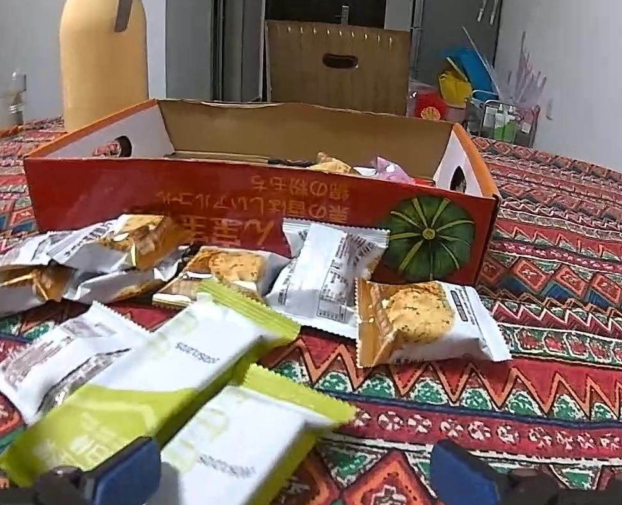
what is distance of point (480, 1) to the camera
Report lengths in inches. 103.3 in
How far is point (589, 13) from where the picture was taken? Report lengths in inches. 53.2 in
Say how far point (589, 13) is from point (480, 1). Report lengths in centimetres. 148.0 cm
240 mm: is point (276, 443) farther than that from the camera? No
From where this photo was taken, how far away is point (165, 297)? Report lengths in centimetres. 24.2 cm
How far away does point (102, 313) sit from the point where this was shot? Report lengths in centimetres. 23.2 cm
